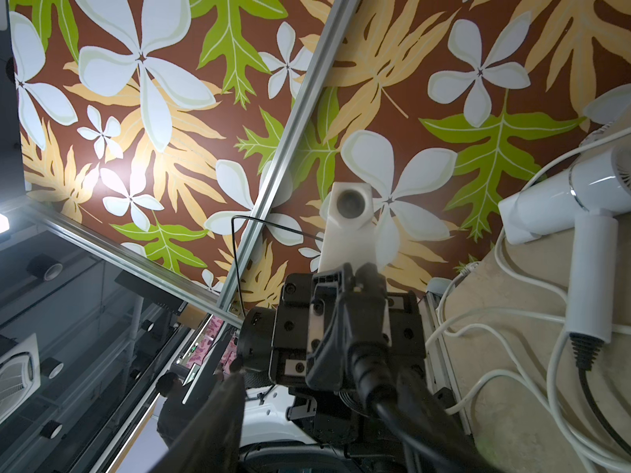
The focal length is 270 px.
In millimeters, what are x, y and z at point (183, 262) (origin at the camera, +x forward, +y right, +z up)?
(653, -322, -59)

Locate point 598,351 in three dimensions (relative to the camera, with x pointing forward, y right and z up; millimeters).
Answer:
(265, 285, -109)

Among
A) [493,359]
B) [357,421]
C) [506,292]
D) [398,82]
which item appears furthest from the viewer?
[398,82]

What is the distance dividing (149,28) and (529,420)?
2.454 feet

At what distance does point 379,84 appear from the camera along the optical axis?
43.2cm

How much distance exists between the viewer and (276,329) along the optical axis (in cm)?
18.4

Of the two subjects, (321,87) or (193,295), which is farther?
(193,295)

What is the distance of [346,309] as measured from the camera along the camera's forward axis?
10.4 centimetres

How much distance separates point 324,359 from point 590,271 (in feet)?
1.02

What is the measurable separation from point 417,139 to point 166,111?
1.528ft

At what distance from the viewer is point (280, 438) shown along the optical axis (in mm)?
317

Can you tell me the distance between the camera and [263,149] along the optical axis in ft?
1.66

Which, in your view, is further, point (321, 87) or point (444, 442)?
point (321, 87)

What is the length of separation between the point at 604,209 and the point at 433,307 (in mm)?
326

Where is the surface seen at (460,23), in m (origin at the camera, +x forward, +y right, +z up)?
(0.386, 0.212, 0.292)

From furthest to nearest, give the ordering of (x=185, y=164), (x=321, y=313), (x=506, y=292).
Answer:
1. (x=185, y=164)
2. (x=506, y=292)
3. (x=321, y=313)

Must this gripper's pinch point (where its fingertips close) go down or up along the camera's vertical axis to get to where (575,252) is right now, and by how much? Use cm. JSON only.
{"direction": "up", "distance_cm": 3.5}

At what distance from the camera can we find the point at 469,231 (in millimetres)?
522

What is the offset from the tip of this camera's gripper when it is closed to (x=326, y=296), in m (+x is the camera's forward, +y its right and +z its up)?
(0.075, 0.006, 0.015)

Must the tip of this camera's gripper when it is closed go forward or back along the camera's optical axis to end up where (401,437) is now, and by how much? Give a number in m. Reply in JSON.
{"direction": "back", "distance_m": 0.022}

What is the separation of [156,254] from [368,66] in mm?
605

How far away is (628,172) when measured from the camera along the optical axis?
270 mm

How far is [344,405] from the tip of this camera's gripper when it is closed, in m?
0.20

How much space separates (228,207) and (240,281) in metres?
0.18

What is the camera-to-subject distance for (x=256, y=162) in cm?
51.7

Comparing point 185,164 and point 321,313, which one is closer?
point 321,313

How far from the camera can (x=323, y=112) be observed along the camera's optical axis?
0.46 metres
